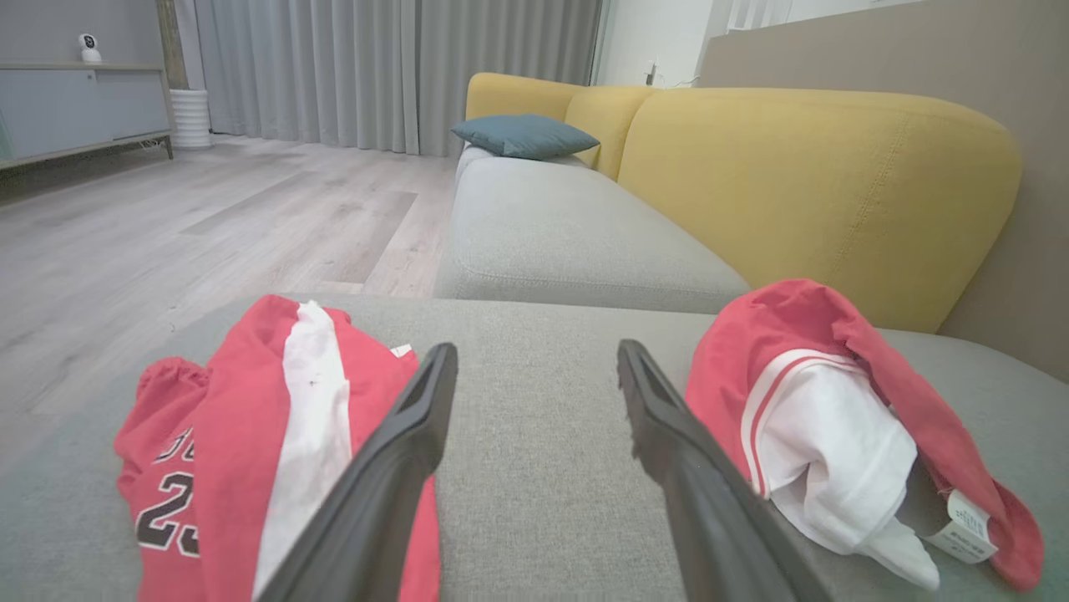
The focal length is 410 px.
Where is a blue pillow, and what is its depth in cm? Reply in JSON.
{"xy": [522, 135], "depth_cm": 160.0}
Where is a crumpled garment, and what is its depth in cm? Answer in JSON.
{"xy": [818, 418], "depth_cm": 22.4}
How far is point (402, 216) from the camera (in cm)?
189.0
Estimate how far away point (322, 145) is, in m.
3.27
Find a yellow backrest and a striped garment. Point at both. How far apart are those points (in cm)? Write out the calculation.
Yellow backrest: pixel (818, 184), depth: about 65.2 cm
Striped garment: pixel (243, 418), depth: about 19.6 cm
Offset across the image: about 66.2 cm
Depth offset = 65.2 - 19.6 = 45.6 cm
Straight-line distance = sqrt(offset across the image^2 + depth offset^2) = sqrt(66.2^2 + 45.6^2) = 80.4 cm
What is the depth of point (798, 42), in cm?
112.3
